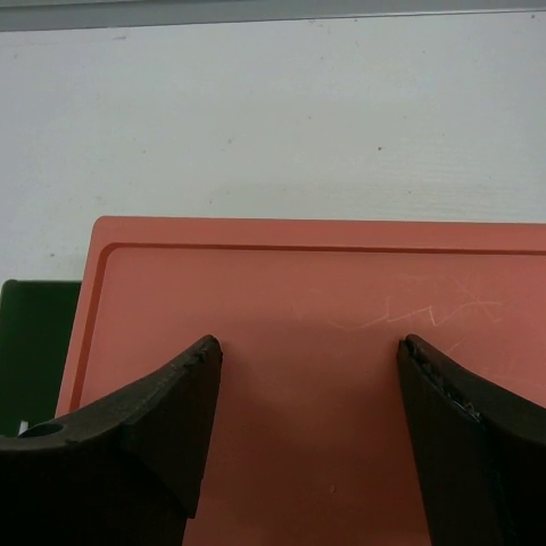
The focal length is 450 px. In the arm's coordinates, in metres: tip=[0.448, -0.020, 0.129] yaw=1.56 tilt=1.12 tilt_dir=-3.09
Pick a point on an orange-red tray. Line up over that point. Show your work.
Orange-red tray: pixel (307, 304)
Spot straight below the gripper: (311, 348)
Gap right in the picture ≈ -0.001 m
Gap up in the picture ≈ 0.016 m
Picture right, in the arm's axes = (cos(yaw), sin(yaw)) = (cos(1.56), sin(1.56)) = (0.011, 1.000)
Picture up, in the arm's axes = (-sin(yaw), cos(yaw)) = (-1.000, 0.011)
Move = gap right × picture right + gap up × picture up = -0.001 × (0.011, 1.000) + 0.016 × (-1.000, 0.011) = (-0.016, -0.001) m
Goal = tip + move = (0.448, -0.020) + (-0.016, -0.001) = (0.432, -0.021) m
Length of the move = √((-0.016)² + (-0.001)²) = 0.016 m
Already lined up (within 0.02 m)? 0.016 < 0.02, so yes
